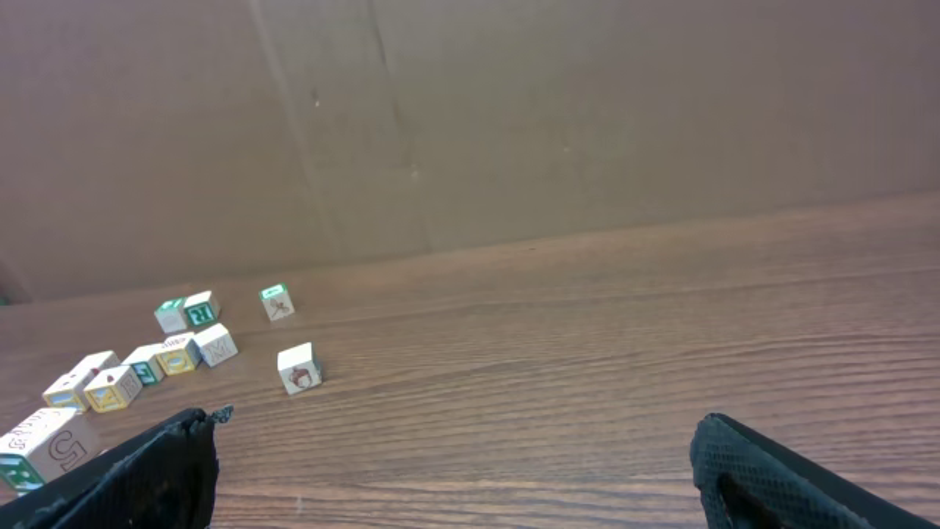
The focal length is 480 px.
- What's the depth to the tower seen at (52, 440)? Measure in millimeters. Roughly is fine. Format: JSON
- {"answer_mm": 348}
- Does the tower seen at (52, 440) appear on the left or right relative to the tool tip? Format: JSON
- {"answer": "left"}
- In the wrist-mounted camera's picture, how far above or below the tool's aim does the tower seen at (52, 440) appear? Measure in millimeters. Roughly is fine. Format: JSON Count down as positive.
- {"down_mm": 192}
